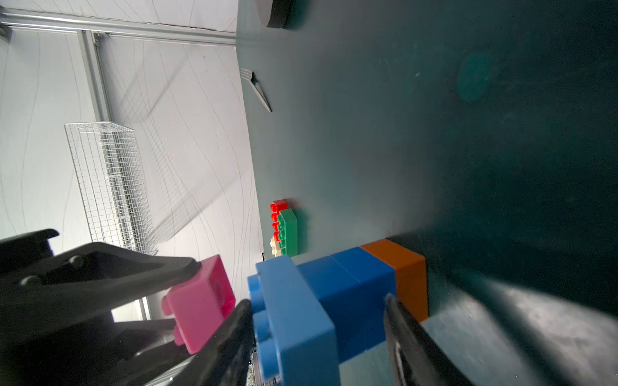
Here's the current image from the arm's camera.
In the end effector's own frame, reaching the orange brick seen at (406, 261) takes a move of 0.046m right, 0.013m up and 0.017m forward.
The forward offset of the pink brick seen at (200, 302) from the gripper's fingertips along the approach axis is 0.006m.
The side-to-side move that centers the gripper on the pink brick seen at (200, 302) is 0.052m left.
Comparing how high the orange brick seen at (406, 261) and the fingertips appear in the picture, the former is higher.
